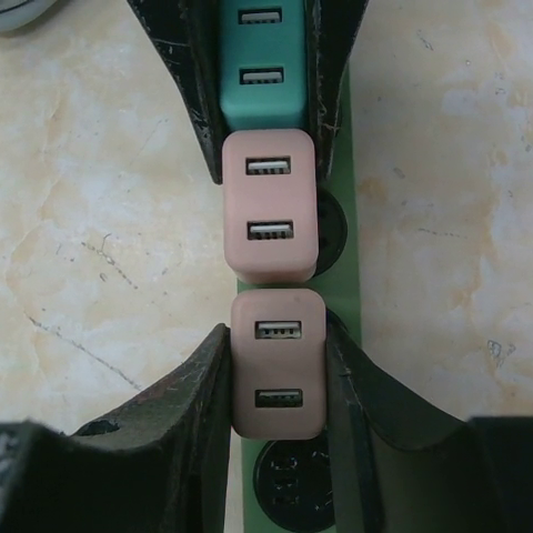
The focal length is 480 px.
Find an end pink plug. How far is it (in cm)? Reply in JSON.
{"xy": [279, 366], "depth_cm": 12.6}
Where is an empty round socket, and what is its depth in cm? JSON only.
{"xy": [288, 483], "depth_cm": 15.7}
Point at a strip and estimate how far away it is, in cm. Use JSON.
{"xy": [341, 272], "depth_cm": 17.2}
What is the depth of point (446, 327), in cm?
20.6
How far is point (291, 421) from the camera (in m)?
0.124
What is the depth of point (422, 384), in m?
0.204
